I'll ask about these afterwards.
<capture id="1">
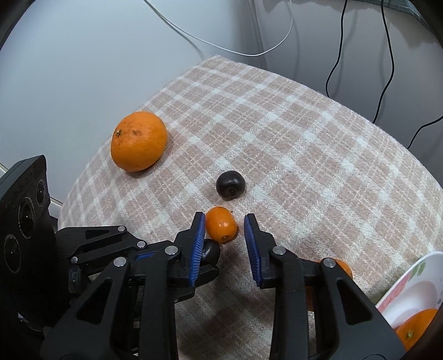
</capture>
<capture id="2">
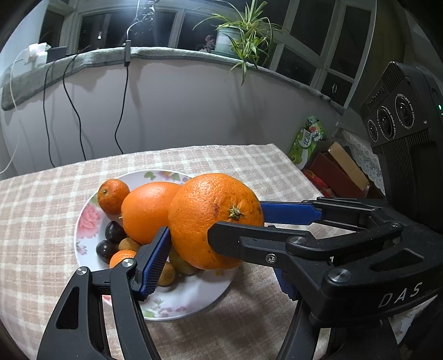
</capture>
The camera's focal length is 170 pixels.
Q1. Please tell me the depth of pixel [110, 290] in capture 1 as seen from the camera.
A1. around 0.045 metres

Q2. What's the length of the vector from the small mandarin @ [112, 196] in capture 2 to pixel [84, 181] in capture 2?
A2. around 0.120 metres

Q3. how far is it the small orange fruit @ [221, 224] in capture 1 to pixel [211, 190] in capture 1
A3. around 0.042 metres

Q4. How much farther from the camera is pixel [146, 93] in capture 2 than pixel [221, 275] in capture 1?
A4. 0.248 metres

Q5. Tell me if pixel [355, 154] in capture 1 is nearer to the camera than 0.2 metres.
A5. yes

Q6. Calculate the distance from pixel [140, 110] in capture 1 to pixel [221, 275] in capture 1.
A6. around 0.278 metres

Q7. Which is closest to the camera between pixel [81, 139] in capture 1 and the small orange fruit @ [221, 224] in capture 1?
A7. the small orange fruit @ [221, 224] in capture 1

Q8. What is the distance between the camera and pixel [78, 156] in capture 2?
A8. around 0.368 metres

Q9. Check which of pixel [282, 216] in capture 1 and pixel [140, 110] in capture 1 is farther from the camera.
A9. pixel [140, 110] in capture 1

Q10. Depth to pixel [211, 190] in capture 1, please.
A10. around 0.154 metres

